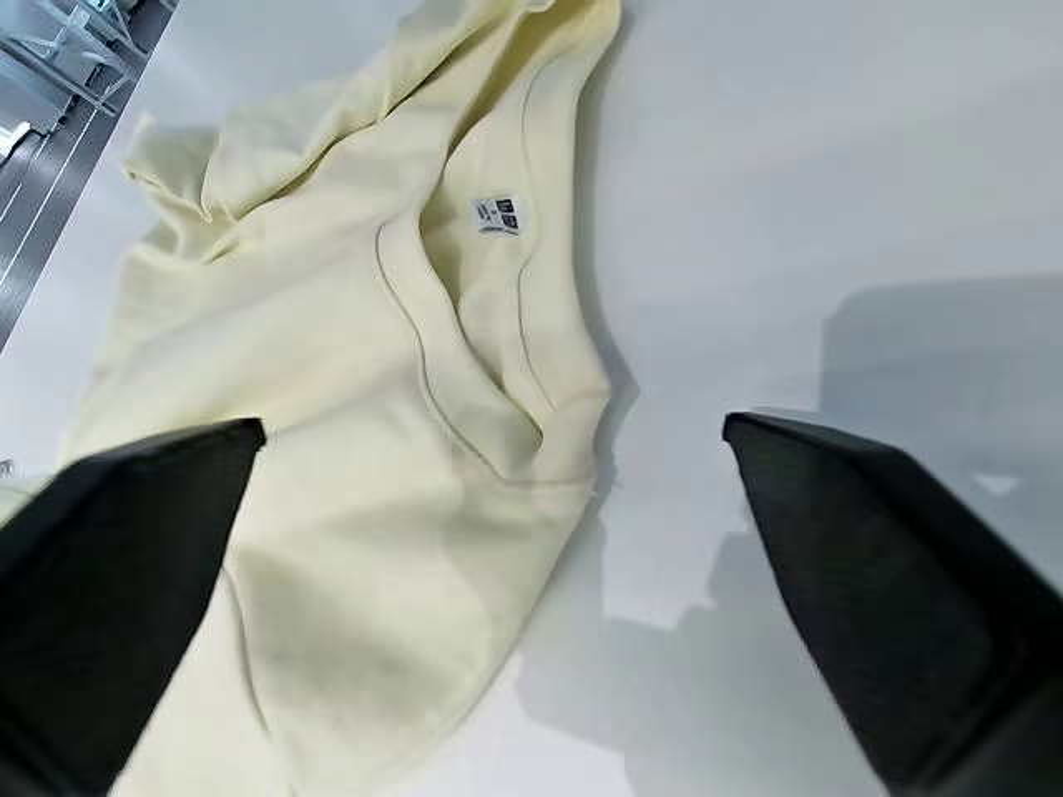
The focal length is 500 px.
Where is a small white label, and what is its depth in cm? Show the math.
Position in the image: (492, 218)
Edges: (475, 215), (517, 215)
Apparent size = 517 - 475 = 42 px
Actual size ≈ 1.3 cm
Distance from the camera = focal length · actual size / apparent size = 500 · 1.3 / 42 = 15.5 cm
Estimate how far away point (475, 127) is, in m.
0.191
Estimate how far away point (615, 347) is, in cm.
13.8
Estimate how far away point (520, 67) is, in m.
0.195
